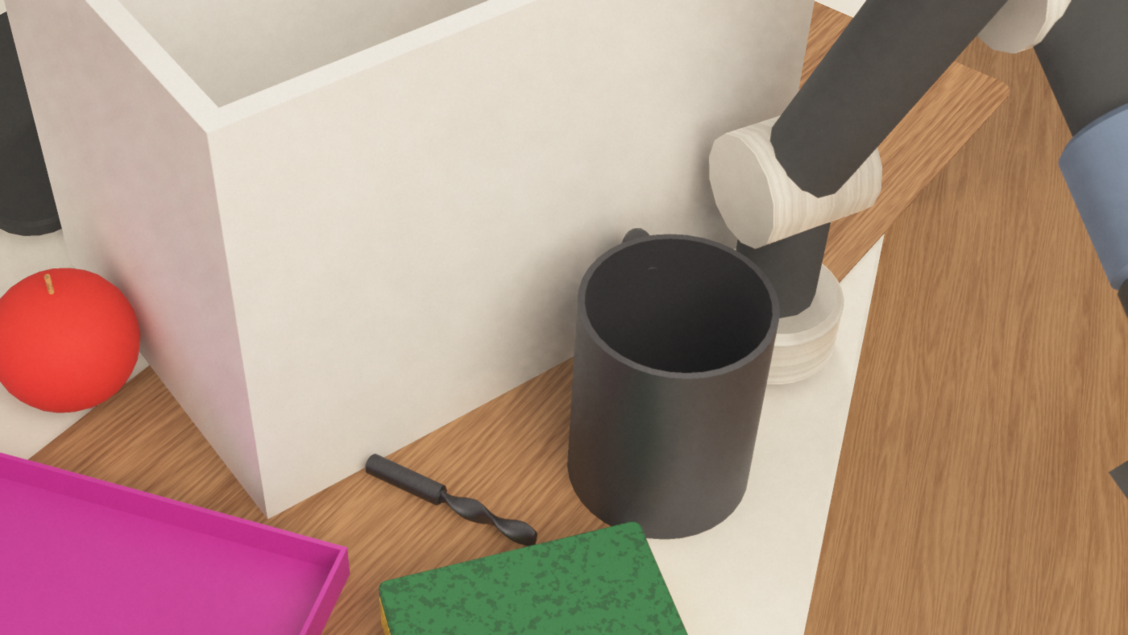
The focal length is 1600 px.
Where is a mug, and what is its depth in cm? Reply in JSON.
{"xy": [659, 420], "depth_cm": 65.3}
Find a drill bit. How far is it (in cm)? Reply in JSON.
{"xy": [441, 495], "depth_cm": 71.2}
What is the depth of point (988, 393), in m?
1.709
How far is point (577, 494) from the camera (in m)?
0.725
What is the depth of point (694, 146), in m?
0.740
